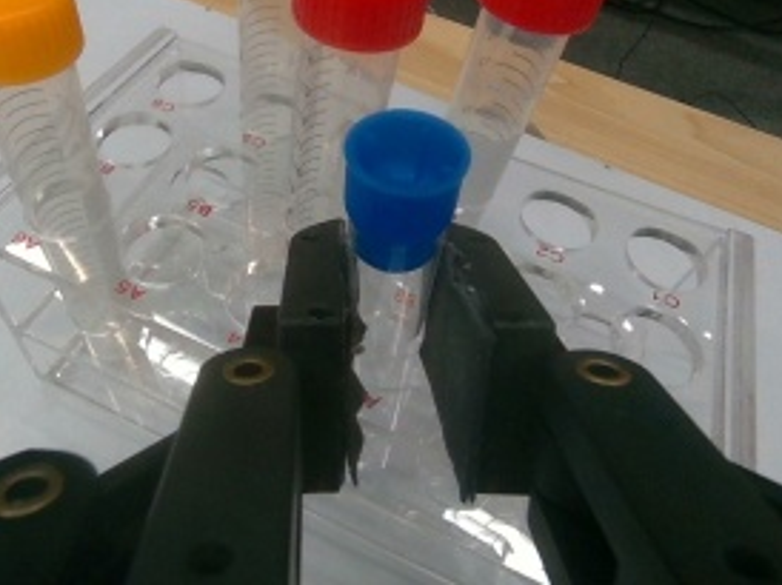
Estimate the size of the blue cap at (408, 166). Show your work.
Physical size: about 1.9 cm
Edge pixels: (408, 109), (408, 269)
Size in pixels = 269 - 109 = 160 px
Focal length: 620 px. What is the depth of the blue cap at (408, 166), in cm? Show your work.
Depth = focal length * physical size / size in pixels = 620 * 1.9 / 160 = 7.4 cm
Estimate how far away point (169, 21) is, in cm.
29.8
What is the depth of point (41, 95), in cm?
9.7
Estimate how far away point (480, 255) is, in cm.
9.0
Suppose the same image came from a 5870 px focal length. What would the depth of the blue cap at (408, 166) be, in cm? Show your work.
Depth = focal length * physical size / size in pixels = 5870 * 1.9 / 160 = 69.7 cm
